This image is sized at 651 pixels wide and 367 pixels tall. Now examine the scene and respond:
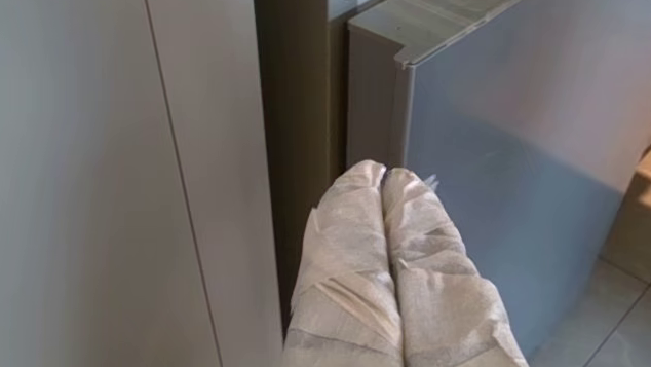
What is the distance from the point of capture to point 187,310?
1.529ft

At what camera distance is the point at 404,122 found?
397 mm

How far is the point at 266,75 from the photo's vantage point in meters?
0.46

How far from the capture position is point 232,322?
1.697 ft

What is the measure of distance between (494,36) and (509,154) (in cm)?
14.3

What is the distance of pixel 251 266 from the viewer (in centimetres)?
49.8

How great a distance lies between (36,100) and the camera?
0.997ft

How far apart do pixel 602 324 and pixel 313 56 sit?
37.21 inches

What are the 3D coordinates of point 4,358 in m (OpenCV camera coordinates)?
(-0.179, 0.097, 0.362)

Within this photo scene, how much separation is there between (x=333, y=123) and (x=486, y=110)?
107 millimetres

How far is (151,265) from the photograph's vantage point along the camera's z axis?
16.35 inches

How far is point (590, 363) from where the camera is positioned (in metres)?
1.11

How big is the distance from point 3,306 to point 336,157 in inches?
9.08

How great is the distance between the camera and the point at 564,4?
1.564ft

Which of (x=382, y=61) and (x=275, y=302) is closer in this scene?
(x=382, y=61)

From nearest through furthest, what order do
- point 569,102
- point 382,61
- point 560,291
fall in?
point 382,61 → point 569,102 → point 560,291

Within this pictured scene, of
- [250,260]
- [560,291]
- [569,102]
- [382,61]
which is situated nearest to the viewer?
[382,61]

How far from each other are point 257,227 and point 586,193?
483mm

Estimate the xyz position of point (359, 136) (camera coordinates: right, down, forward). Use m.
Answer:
(0.019, -0.030, 0.436)

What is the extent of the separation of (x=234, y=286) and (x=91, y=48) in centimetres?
23.3

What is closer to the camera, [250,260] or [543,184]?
[250,260]

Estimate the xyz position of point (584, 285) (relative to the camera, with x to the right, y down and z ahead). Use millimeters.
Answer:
(429, 172, 1127)

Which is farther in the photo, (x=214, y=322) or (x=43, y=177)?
(x=214, y=322)
